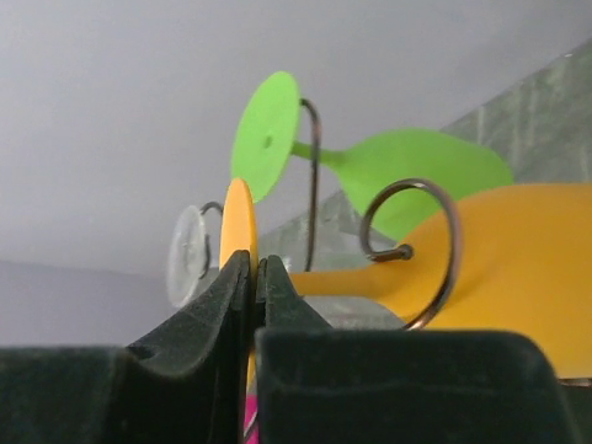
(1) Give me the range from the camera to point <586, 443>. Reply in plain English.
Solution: The depth of point <586, 443> is 0.408 meters.
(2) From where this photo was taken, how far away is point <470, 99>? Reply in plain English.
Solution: The distance between the lens and point <470, 99> is 0.552 meters.
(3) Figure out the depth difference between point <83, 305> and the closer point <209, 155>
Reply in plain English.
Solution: The front-to-back separation from point <209, 155> back to point <83, 305> is 0.367 meters.
